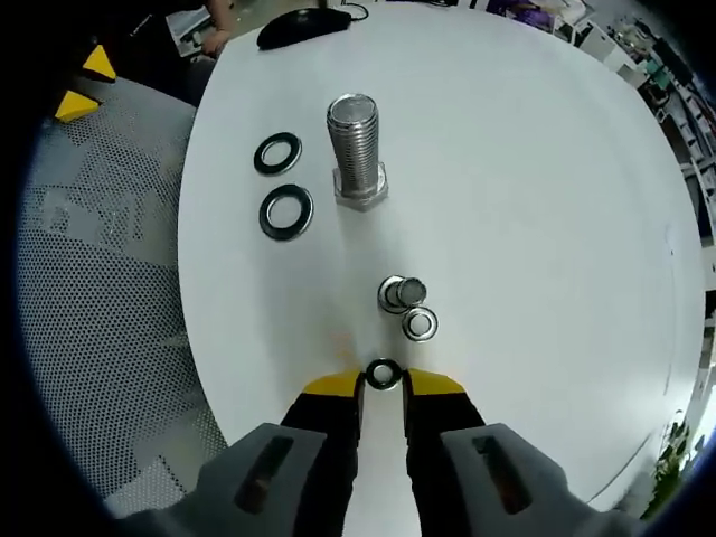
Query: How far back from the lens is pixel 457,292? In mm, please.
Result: 126 mm
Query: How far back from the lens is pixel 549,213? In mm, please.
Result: 132 mm
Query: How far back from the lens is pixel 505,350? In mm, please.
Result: 122 mm
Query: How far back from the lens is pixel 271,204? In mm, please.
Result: 133 mm
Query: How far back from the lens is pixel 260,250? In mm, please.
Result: 131 mm
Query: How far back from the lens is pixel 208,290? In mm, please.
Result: 129 mm
